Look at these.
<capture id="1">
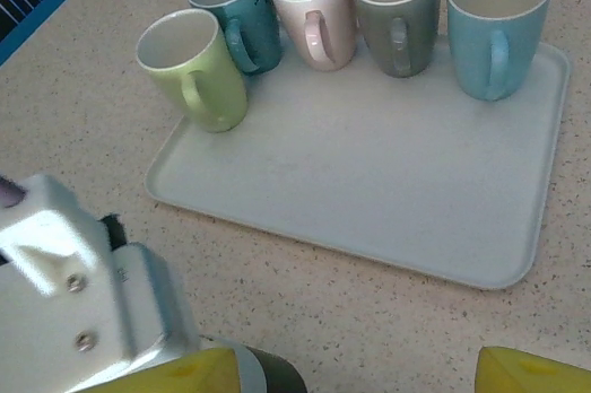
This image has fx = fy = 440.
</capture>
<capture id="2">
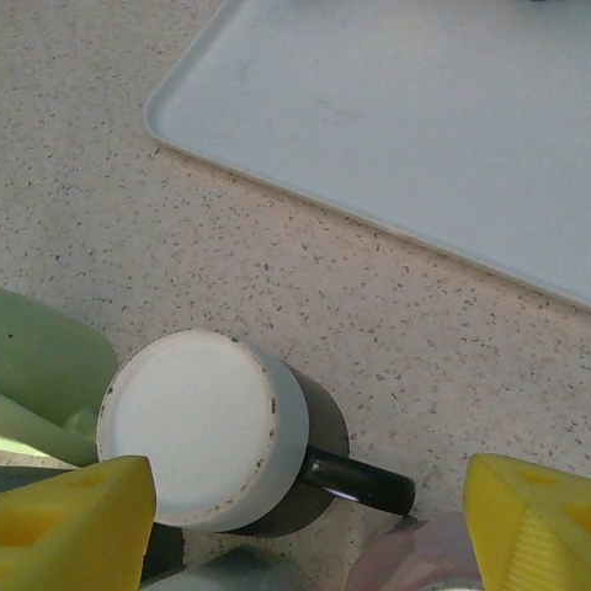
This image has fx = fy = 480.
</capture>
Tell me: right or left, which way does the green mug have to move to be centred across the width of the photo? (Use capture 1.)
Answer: Right.
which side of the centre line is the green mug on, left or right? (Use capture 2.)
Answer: Left.
